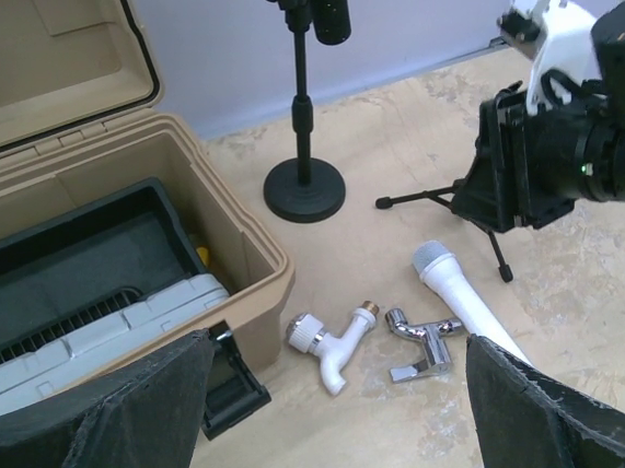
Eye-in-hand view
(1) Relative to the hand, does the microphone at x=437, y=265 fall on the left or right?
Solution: right
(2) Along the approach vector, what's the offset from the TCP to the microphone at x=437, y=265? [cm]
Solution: 27.9
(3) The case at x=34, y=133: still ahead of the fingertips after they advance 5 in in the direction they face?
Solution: Yes
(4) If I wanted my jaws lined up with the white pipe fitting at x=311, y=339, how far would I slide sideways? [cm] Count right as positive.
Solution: -4.7
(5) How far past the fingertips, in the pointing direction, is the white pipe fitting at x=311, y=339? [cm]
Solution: 18.9
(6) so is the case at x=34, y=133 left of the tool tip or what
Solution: Yes
